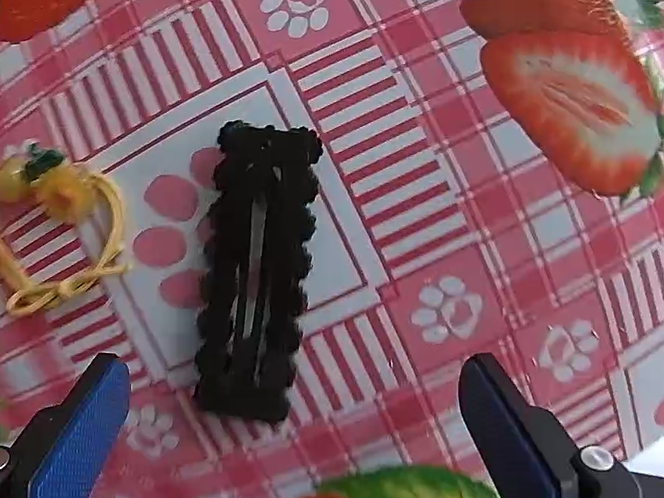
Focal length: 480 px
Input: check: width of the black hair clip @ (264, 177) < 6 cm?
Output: Yep
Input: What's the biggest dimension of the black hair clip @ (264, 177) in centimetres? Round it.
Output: 8 cm
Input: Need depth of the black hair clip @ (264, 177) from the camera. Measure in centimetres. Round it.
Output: 12 cm
